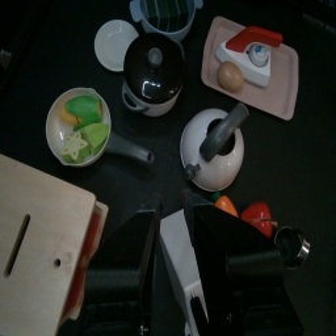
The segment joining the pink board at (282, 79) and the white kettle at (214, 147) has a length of 11.0 inches.
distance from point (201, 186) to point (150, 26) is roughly 10.1 inches
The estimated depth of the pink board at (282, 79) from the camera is 18.1 inches.
